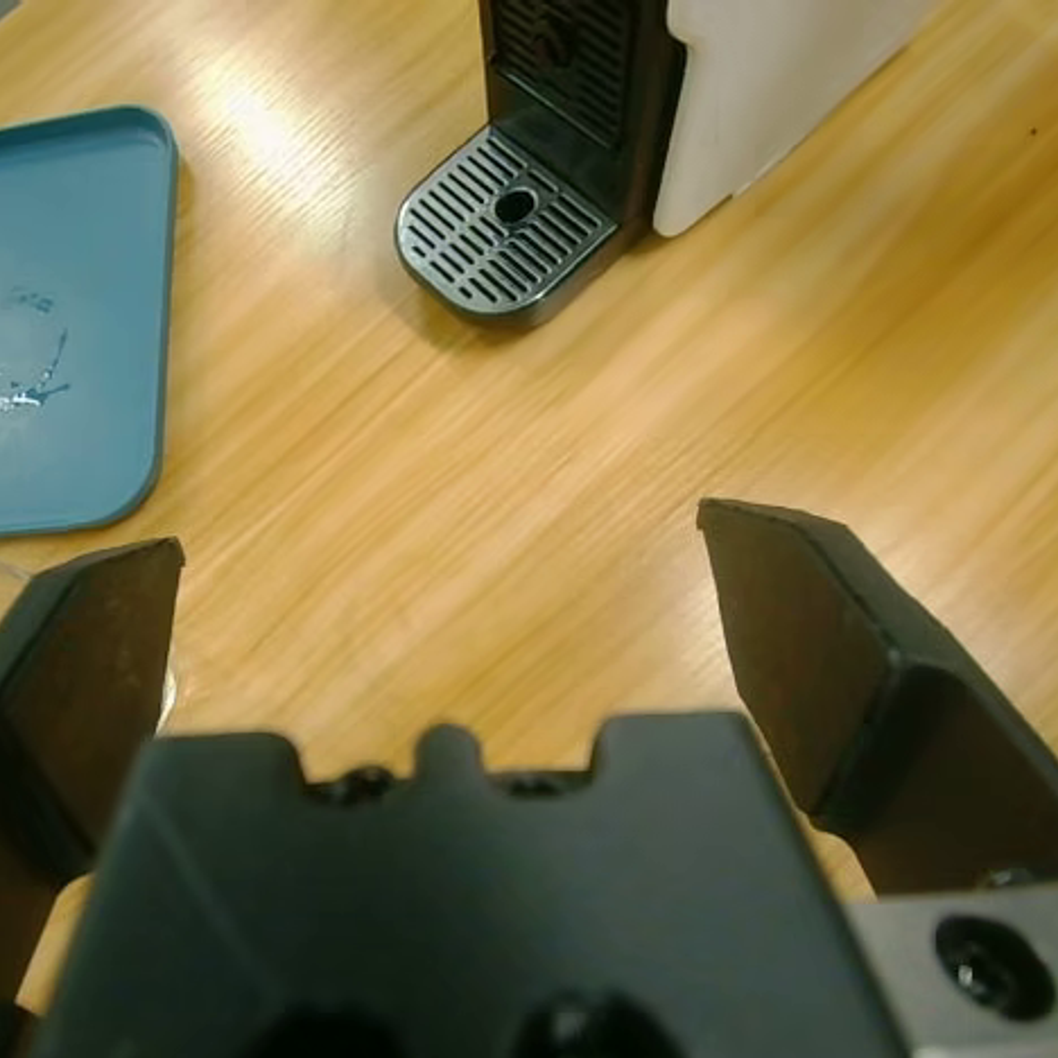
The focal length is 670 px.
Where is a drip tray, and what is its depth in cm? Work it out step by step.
Position in the image: (498, 236)
Edges: (445, 302), (548, 170)
Span in pixels = sqrt((548 - 445)^2 + (302 - 170)^2) = 167 px
Actual span ≈ 7.6 cm
Depth = focal length * actual span / span in pixels = 670 * 7.6 / 167 = 30.5 cm
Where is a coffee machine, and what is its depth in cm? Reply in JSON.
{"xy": [638, 111], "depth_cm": 23.6}
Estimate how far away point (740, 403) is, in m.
0.29
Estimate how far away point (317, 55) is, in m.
0.37
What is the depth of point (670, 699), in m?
0.27
